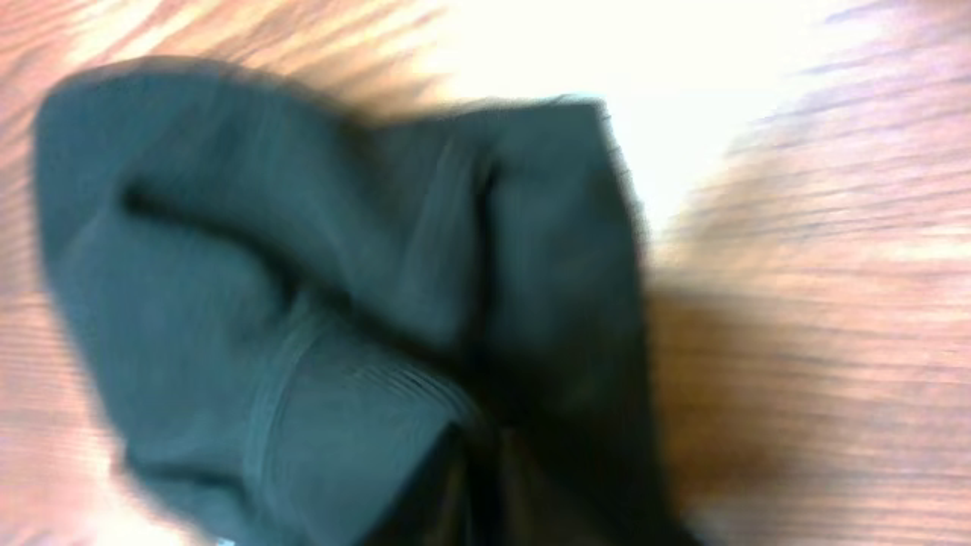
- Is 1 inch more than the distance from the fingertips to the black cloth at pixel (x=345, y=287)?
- no
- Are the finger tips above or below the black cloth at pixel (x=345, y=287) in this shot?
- below
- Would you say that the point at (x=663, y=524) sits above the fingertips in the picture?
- no
